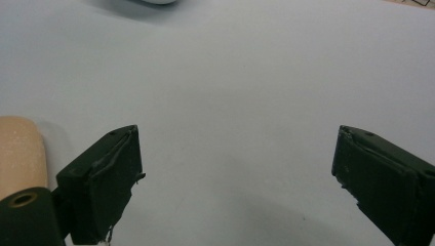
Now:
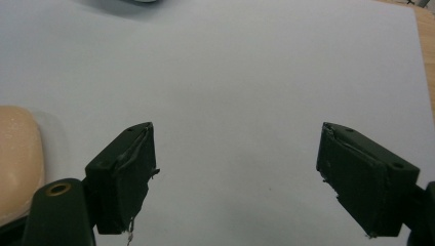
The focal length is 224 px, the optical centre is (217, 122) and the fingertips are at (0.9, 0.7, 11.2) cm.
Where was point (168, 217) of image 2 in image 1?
out of view
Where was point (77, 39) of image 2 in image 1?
[87, 42]
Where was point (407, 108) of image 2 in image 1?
out of view
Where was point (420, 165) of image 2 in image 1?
out of view
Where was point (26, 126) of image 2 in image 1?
[29, 140]
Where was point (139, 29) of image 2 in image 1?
[152, 32]
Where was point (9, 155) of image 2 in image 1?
[9, 175]
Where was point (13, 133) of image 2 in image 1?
[15, 149]
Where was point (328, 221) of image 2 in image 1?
out of view
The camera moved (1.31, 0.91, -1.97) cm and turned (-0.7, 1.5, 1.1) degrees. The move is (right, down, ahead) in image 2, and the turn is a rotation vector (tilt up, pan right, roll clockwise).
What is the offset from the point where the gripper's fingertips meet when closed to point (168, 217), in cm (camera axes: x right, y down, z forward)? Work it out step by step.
Same point in image 1: out of view, so can't triangulate
Estimated depth ≈ 14.4 cm
Right of the camera = (x − centre x) × depth / focal length = (168 − 217) × 14.4 / 224 = -3.1 cm
Down from the camera = (y − centre y) × depth / focal length = (217 − 122) × 14.4 / 224 = 6.1 cm
From the fingertips = (right, down, depth) − fingertips = (-3.1, 6.1, 14.4) − (0.9, 0.7, 11.2) = (-4.0, 5.4, 3.2) cm
Would the fingertips close on that exact spot? no
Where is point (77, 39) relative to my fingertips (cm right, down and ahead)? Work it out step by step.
Same point in image 1: (87, 42)
Lens distortion: small
Without the rotation = (87, 42) rotated by (0.7, -1.5, -1.1) degrees = (77, 40)
Disparity in y = 40 − 39 = 1 px, too small to triangulate
Estimated depth ≈ 24.7 cm
Right of the camera ≈ -15.6 cm
Down from the camera ≈ -9.3 cm
From the fingertips = (right, down, depth) − fingertips = (-15.6, -9.3, 24.7) − (0.9, 0.7, 11.2) = (-16.5, -10.0, 13.5) cm
Would the fingertips close on that exact spot? no
